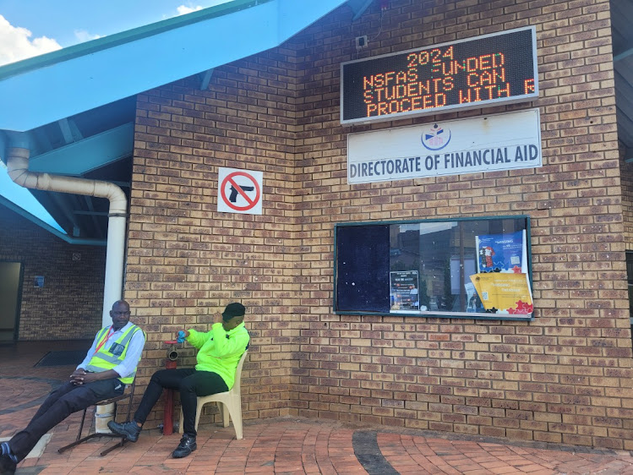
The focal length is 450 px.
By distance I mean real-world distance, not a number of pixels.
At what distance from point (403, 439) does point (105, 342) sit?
3.00 m

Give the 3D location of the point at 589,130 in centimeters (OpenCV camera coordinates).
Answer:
(268, -105, 441)

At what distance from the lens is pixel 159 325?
4.78 m

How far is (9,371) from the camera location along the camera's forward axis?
314 inches

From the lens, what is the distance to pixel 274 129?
5476mm

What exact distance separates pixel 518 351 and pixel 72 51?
192 inches

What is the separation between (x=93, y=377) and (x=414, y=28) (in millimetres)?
4862

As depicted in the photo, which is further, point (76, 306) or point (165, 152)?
point (76, 306)

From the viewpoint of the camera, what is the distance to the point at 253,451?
4.01 m

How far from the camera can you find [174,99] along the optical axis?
5107 mm

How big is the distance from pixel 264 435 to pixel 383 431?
4.00 ft

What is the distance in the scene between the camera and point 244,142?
5311mm

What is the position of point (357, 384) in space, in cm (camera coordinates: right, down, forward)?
(45, 162, 495)

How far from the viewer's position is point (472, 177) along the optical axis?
474 centimetres

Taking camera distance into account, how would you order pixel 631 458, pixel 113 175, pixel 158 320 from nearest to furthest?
pixel 631 458
pixel 158 320
pixel 113 175

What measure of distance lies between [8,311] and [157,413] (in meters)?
11.5

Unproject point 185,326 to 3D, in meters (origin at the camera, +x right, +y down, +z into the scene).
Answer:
(-1.42, 0.97, 4.86)

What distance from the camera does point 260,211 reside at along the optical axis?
5292 millimetres

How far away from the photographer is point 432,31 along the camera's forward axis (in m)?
4.99

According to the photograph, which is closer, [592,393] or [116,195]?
[592,393]

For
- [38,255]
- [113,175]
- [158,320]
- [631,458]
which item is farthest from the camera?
[38,255]

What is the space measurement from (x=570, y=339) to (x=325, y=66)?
4.01 metres

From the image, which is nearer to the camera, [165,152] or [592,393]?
[592,393]
